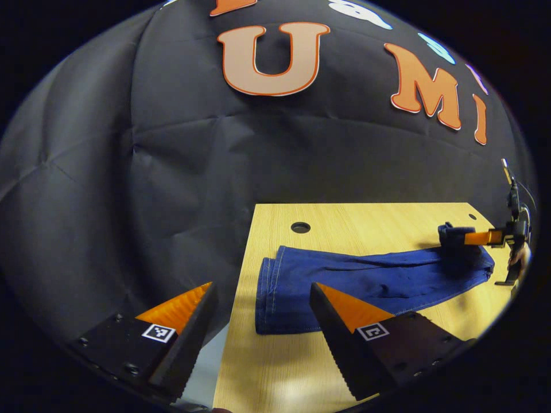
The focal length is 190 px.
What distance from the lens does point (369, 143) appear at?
0.484 m

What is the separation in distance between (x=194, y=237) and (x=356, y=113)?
2.281ft

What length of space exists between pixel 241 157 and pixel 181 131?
0.677ft

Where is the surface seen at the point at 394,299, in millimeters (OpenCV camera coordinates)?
(243, 205, 264)

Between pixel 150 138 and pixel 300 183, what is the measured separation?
496 mm

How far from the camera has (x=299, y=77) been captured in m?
0.360

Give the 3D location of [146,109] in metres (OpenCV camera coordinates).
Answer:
(-0.361, -0.322, 0.359)

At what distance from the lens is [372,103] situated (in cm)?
39.4

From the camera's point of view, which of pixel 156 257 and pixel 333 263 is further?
pixel 156 257

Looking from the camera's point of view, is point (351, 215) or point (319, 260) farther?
point (351, 215)

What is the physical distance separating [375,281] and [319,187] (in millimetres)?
379

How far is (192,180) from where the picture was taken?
0.525 meters

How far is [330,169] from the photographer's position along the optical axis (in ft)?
1.813

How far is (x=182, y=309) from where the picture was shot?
90mm

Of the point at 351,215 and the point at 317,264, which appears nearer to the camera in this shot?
the point at 317,264

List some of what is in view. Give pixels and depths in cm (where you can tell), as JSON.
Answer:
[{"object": "cuffs", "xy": [270, 299], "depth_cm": 29.5}, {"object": "pale wooden bench", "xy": [354, 220], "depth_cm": 54.6}, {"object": "black cloth wall", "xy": [170, 171], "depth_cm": 48.2}, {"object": "jeans", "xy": [371, 278], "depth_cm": 32.6}, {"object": "waist", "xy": [450, 236]}]

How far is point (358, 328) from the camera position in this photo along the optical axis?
6.8 centimetres

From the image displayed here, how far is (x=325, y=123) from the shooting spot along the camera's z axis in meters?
0.459
